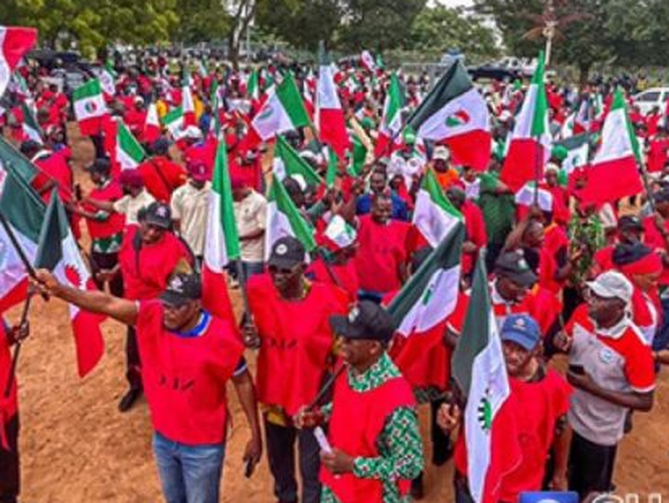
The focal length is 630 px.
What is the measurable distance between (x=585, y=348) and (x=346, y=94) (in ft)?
61.1

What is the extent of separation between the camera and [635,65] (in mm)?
38389

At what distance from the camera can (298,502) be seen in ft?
15.9

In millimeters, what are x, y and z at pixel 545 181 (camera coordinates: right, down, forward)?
(2690, -883, 7870)

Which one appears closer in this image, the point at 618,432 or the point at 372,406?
the point at 372,406

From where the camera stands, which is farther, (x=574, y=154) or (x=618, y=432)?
(x=574, y=154)

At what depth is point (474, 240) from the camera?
6734mm

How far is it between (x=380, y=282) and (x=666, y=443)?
3.13m

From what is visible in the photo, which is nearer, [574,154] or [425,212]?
[425,212]

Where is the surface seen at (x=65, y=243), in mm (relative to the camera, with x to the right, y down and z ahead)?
(-1818, -50, 4359)

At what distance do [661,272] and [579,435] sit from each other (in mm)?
2105

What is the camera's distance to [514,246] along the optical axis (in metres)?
6.03

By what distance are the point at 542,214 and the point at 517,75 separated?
29.3m

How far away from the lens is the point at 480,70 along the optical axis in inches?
1390

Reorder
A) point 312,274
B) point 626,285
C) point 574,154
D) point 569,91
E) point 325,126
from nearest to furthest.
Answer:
point 626,285
point 312,274
point 325,126
point 574,154
point 569,91

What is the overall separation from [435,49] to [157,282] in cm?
5299

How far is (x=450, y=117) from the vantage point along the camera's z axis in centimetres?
630

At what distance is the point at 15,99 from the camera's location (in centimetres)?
1709

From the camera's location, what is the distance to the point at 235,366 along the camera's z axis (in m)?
3.61

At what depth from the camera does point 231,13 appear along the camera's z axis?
101 feet

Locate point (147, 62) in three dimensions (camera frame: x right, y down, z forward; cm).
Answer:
(-1077, -1093, 3744)

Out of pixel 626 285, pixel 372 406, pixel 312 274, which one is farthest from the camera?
pixel 312 274

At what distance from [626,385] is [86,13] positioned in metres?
17.7
